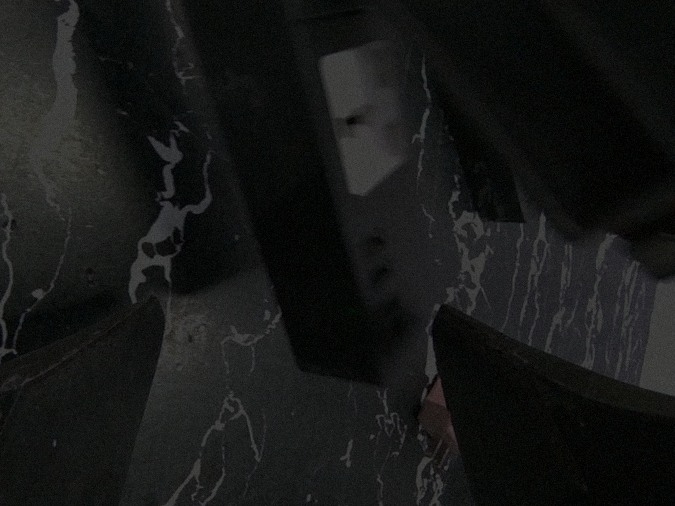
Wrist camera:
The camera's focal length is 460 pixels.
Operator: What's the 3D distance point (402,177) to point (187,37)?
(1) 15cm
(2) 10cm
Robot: 2
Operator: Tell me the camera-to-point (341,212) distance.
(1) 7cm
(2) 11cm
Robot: 2
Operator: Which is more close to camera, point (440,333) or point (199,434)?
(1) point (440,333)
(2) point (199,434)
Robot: 1
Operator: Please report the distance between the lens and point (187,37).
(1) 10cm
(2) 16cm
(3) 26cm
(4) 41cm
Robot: 2
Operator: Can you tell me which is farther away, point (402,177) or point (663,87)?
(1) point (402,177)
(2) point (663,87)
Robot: 1
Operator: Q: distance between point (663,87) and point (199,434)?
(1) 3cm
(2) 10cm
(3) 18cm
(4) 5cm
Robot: 3
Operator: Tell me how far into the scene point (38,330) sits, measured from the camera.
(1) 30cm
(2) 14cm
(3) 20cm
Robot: 2
